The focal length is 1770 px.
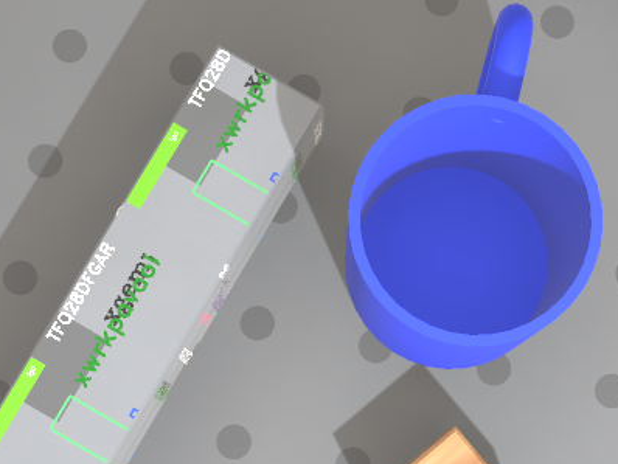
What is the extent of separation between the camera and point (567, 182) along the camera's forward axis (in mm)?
485

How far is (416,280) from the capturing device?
553 mm

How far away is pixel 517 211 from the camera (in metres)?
0.556

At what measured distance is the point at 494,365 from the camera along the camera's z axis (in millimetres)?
553

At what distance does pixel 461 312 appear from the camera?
1.810 ft

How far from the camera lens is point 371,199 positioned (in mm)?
536

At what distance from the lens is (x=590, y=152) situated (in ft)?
1.845

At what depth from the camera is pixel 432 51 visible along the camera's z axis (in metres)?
0.567

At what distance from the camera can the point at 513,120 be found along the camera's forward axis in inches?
18.69
